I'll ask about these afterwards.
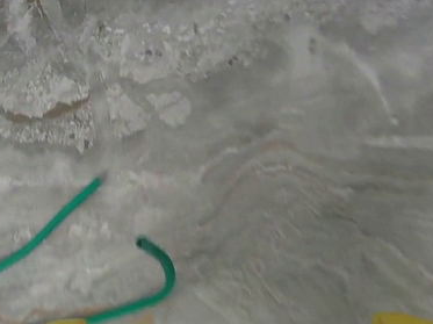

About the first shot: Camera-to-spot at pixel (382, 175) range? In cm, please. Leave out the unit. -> 13.1
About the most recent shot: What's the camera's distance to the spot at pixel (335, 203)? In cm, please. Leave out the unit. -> 13.4
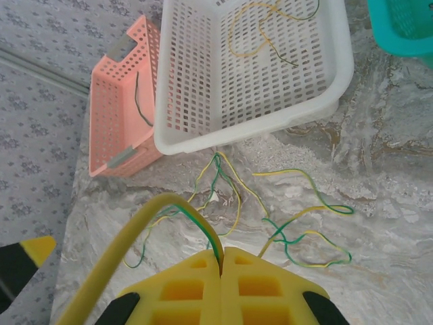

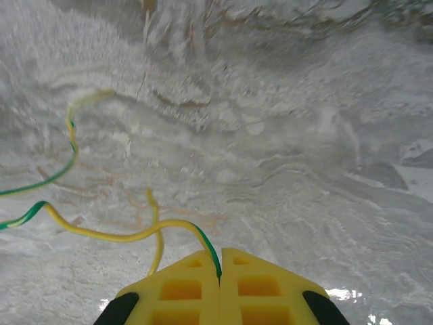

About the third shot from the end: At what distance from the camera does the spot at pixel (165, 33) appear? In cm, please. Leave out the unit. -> 15.8
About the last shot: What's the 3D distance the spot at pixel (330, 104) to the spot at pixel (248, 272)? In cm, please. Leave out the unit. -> 13.1
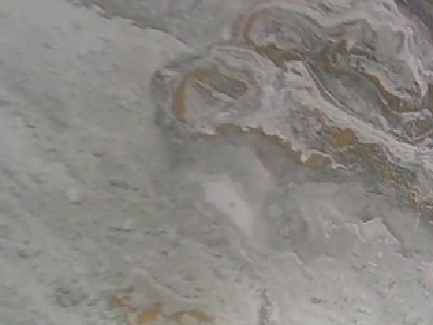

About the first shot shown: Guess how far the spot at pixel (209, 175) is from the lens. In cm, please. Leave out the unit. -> 14.7
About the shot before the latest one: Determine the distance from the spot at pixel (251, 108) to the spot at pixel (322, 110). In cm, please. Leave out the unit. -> 4.5
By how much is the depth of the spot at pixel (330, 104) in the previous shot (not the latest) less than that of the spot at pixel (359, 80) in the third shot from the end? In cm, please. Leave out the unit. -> 15.4
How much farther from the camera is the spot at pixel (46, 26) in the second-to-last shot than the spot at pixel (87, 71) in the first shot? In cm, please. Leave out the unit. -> 2.9
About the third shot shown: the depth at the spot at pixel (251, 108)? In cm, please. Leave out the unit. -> 17.3
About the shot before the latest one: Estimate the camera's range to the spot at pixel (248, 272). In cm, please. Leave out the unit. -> 7.3
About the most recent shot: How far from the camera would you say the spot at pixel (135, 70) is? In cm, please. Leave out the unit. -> 14.1
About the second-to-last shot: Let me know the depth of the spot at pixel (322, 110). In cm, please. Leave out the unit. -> 16.7
